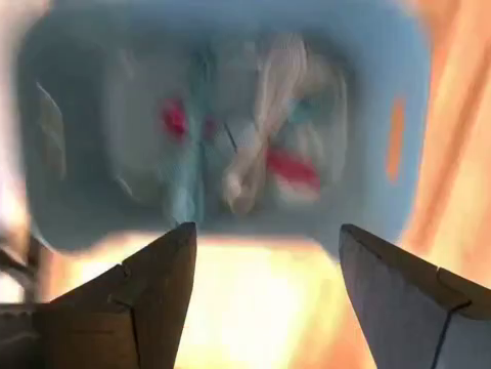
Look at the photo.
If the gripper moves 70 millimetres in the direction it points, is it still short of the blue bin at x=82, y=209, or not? yep
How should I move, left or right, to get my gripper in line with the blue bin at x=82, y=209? left
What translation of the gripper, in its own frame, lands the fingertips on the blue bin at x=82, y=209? left: 137 millimetres, down: 51 millimetres and forward: 145 millimetres
